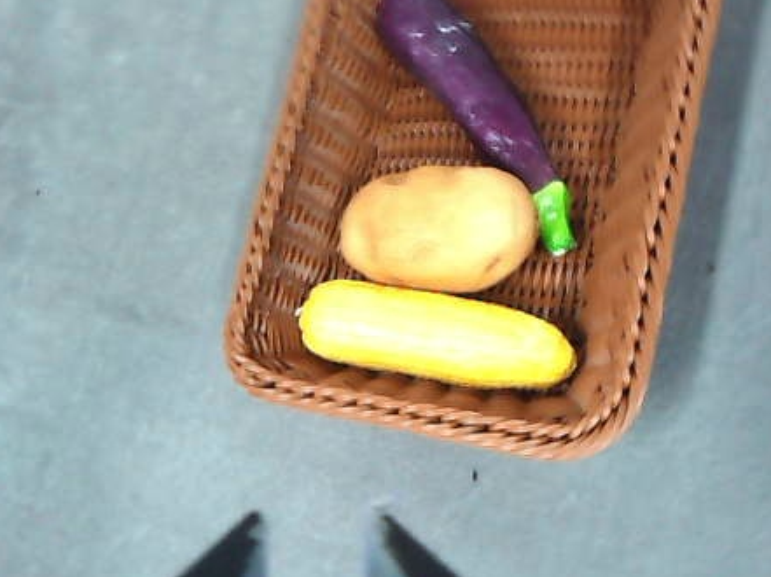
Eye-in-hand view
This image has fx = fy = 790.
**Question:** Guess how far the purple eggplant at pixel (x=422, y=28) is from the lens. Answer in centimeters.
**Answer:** 38.9 centimeters

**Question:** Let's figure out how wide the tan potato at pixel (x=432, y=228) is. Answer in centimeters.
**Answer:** 5.5 centimeters

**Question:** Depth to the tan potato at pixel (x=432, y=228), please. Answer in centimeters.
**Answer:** 34.9 centimeters

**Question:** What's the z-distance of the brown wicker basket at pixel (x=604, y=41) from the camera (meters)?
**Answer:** 0.405 meters

